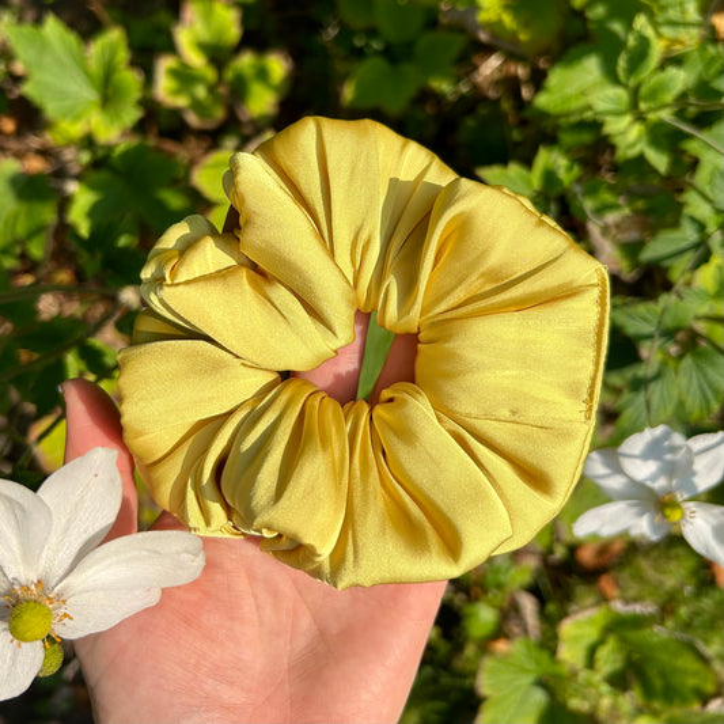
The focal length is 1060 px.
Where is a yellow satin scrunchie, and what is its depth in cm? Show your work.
Pixel: (302, 314)
Edge pixels: (122, 351), (599, 379)
Size in pixels = √((599 - 122)² + (379 - 351)²) = 478 px
Real size ≈ 12.9 cm
Depth = focal length × real size / size in pixels = 1060 × 12.9 / 478 = 28.6 cm
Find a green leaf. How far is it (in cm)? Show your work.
Pixel: (79, 78)
Edge pixels: (8, 27), (135, 121)
Size in pixels = √((135 - 8)² + (121 - 27)²) = 158 px
Real size ≈ 6.1 cm
Depth = focal length × real size / size in pixels = 1060 × 6.1 / 158 = 40.9 cm
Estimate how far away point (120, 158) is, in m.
0.398
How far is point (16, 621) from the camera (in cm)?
28.7
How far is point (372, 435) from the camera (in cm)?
29.3
